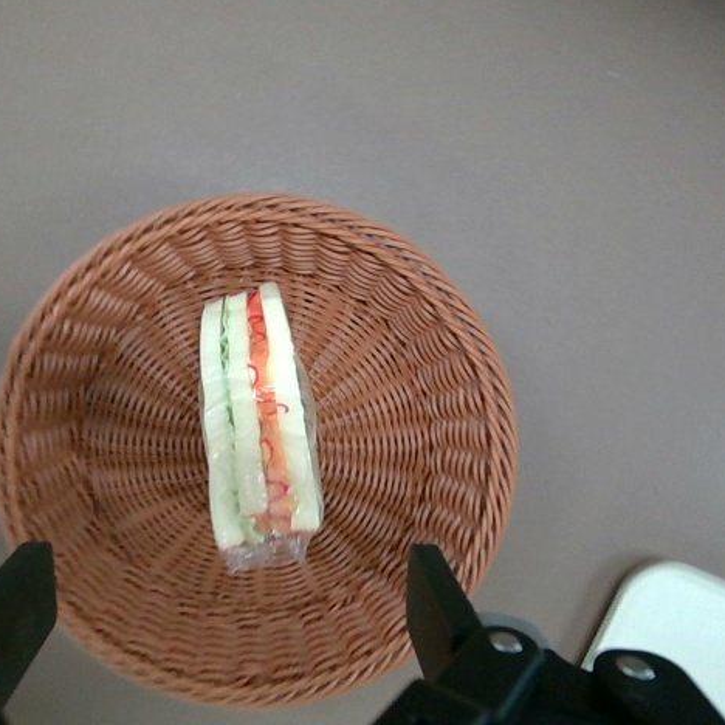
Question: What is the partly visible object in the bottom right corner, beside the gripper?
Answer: A white object with a rounded corner

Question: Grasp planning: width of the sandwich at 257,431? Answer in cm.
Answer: Somewhere near 5.4cm.

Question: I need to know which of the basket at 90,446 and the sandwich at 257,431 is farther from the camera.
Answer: The basket is farther.

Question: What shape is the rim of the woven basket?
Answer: The rim of the basket is round.

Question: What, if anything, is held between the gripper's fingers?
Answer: Nothing

